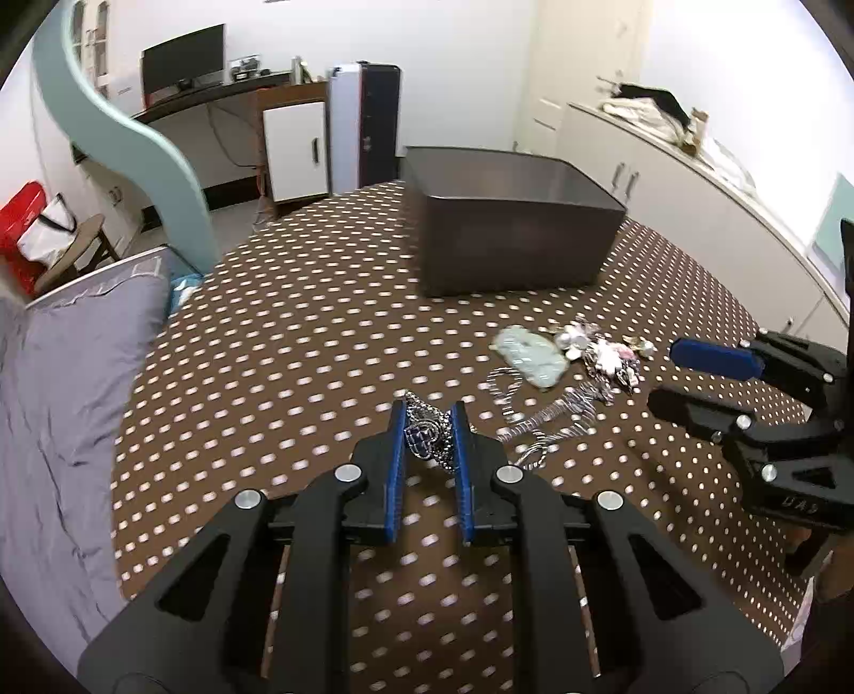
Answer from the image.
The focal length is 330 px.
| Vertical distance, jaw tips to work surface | 0.6 inches |
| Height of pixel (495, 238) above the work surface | 1.6 inches |
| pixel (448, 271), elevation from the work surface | 0.7 inches |
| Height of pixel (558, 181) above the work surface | 1.8 inches |
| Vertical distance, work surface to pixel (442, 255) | 1.2 inches |
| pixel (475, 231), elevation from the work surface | 1.8 inches |
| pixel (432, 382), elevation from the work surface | 0.0 inches |
